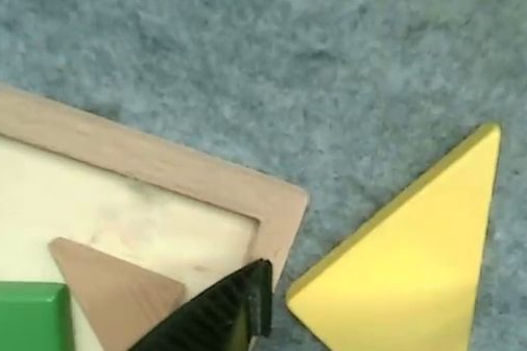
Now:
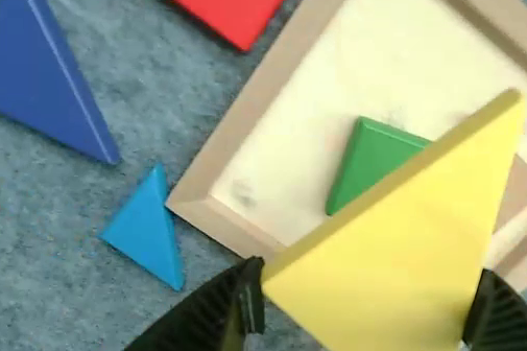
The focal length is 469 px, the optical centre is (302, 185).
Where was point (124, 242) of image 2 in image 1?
out of view
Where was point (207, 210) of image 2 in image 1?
out of view
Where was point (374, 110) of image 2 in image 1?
out of view
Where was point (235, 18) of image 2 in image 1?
out of view
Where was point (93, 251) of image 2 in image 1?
out of view
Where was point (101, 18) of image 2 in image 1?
out of view
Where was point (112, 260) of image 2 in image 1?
out of view
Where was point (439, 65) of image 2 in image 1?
out of view
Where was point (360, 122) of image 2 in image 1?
out of view
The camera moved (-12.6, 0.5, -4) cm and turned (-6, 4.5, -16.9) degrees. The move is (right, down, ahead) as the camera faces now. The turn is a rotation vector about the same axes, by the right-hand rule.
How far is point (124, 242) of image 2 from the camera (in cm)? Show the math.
Same point in image 1: out of view, so can't triangulate
Depth by eye ≈ 16.7 cm
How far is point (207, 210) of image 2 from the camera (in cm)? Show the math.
Same point in image 1: out of view, so can't triangulate
Depth by eye ≈ 16.3 cm
